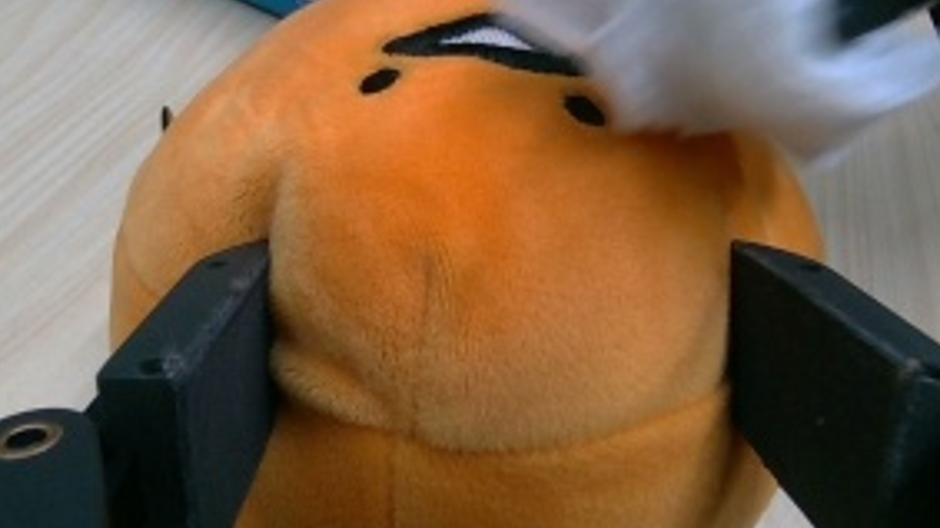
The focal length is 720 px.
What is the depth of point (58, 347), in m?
0.180
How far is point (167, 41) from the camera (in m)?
0.283
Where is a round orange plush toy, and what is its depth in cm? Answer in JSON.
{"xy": [513, 483], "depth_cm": 7.7}
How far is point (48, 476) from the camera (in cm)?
5.7
